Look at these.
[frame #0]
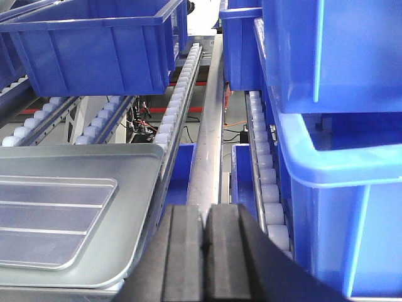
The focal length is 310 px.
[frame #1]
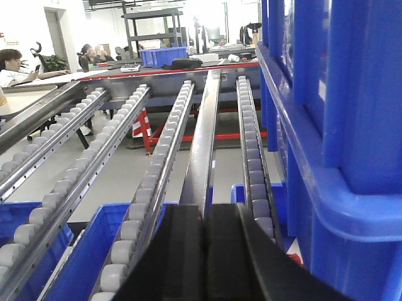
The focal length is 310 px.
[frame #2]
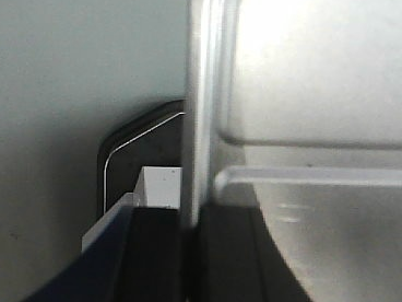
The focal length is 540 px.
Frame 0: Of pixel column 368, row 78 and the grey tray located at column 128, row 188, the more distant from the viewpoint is the grey tray located at column 128, row 188.
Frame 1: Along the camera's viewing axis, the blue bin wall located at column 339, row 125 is 17.8 cm out.
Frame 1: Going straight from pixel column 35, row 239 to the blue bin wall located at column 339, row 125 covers 42.7 cm.
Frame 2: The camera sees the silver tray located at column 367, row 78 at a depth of 14.3 cm.
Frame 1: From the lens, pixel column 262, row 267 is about 7.7 cm away.
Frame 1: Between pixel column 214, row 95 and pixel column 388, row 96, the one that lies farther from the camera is pixel column 214, row 95.
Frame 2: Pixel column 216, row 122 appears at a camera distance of 14.3 cm.
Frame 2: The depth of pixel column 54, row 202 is 111.8 cm.
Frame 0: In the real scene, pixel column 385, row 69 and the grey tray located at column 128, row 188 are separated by 31.7 cm, point to point.
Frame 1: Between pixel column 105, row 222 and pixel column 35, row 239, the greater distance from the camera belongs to pixel column 105, row 222.
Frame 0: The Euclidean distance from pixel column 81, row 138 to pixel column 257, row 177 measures 33.4 cm.
